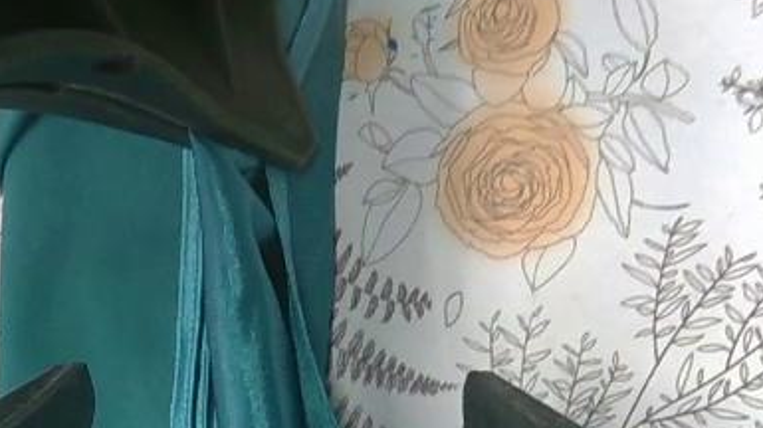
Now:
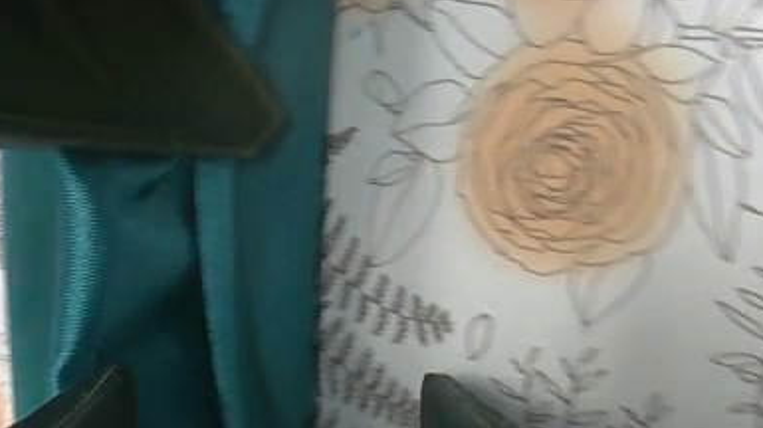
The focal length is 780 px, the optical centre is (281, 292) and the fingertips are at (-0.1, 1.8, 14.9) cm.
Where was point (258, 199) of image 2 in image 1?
[300, 205]
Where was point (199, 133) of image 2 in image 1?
[280, 139]
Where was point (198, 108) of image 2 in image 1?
[280, 121]
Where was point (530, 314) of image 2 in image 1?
[492, 287]
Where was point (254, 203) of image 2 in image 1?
[298, 208]
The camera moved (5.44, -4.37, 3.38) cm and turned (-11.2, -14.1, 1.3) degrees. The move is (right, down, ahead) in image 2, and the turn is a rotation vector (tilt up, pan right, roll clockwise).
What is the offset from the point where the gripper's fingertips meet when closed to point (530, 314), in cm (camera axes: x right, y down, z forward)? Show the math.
Match in image 1: (492, 287)
Lens distortion: small
Without the rotation = (492, 287) rotated by (11.2, 14.1, -1.3) degrees = (724, 115)
Disparity in y = 115 - 314 = -199 px
Pixels from centre = 115 - 292 = -177 px
Depth = (focal length · move down - pixels from centre · move ahead) / disparity = (780 · (-4.37) - (-177) · 3.38) / (-199) = (-3408.6 - (-598.26)) / (-199) = -2810.34 / (-199) = 14.1 cm
Right of the camera = (x - centre x) · depth / focal length = (530 - 281) · 14.1 / 780 = 4.5 cm
Down from the camera = (y - centre y) · depth / focal length = (314 - 292) · 14.1 / 780 = 0.4 cm
Offset = (right, down, depth) - fingertips = (4.5, 0.4, 14.1) - (-0.1, 1.8, 14.9) = (4.6, -1.4, -0.8) cm
Would the fingertips close on that exact spot? maybe
